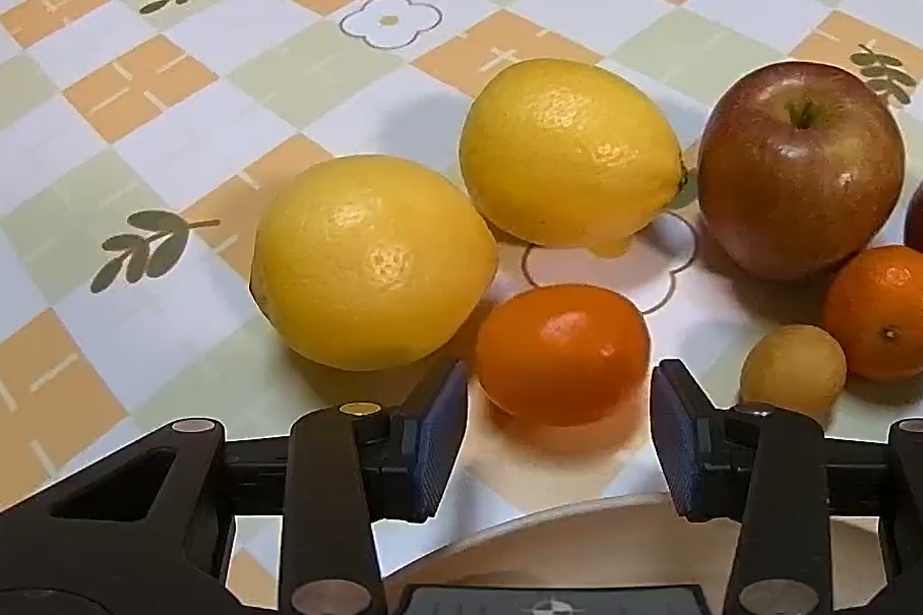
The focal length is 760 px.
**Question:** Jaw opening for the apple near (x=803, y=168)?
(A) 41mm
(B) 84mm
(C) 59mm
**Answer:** C

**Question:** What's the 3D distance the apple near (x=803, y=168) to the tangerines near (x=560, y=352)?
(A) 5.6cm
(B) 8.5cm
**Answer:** B

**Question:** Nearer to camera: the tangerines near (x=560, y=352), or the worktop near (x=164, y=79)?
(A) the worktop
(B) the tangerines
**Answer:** B

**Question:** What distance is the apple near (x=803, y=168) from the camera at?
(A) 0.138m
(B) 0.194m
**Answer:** B

